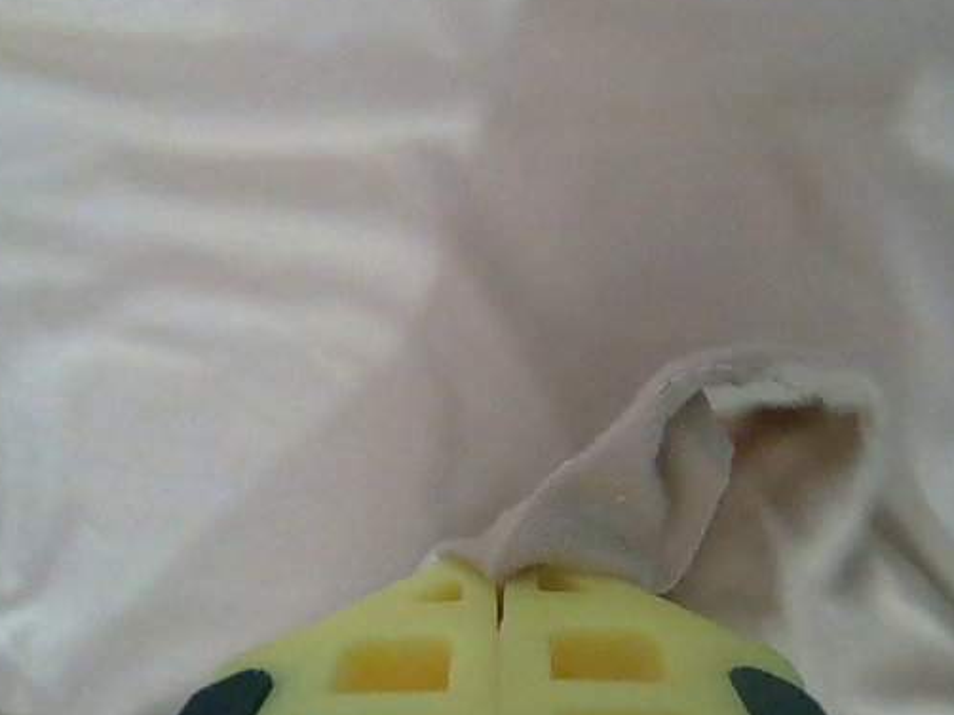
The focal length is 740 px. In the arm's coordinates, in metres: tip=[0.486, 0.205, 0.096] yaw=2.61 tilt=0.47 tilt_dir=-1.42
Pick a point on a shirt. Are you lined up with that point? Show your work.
Shirt: pixel (168, 328)
Where the gripper would land: (602, 438)
Offset right in the picture ≈ -0.116 m
Offset up in the picture ≈ 0.023 m
Picture right, in the arm's axes = (cos(yaw), sin(yaw)) = (cos(2.61), sin(2.61)) = (-0.862, 0.507)
Picture up, in the arm's axes = (-sin(yaw), cos(yaw)) = (-0.507, -0.862)
Move = offset right · picture right + offset up · picture up = -0.116 · (-0.862, 0.507) + 0.023 · (-0.507, -0.862) = (0.088, -0.079) m
New position = tip + move = (0.486, 0.205) + (0.088, -0.079) = (0.574, 0.126) m
Length of the move = √(0.088² + (-0.079)²) = 0.118 m
Lined up (within 0.02 m)? 0.118 ≥ 0.02, so no
